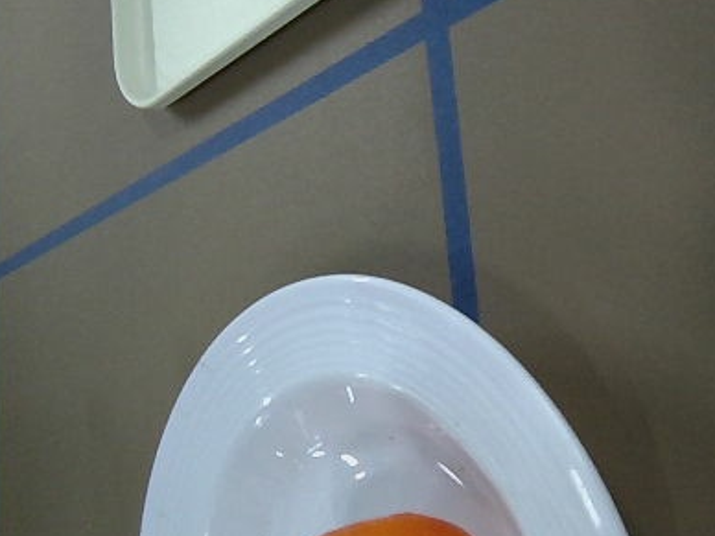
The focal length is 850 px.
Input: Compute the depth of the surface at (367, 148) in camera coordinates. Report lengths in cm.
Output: 30.2 cm
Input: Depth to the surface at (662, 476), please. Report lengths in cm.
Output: 20.6 cm
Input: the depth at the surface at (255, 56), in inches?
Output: 14.2 in
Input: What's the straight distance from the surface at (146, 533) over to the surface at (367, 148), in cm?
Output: 16.6 cm
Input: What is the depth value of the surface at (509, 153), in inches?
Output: 9.9 in
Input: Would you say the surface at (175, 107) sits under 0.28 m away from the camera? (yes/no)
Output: no
